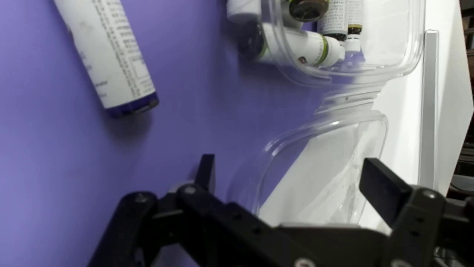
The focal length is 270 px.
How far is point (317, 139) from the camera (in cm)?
24.9
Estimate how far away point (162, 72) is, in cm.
14.9
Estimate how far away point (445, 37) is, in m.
0.462
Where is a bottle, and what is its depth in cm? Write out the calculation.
Pixel: (94, 17)
Opposite edges: (83, 63), (135, 39)
Apparent size = √((135 − 83)² + (63 − 39)²) = 57 px
Real size ≈ 2.3 cm
Distance = focal length × real size ÷ apparent size = 270 × 2.3 ÷ 57 = 10.9 cm
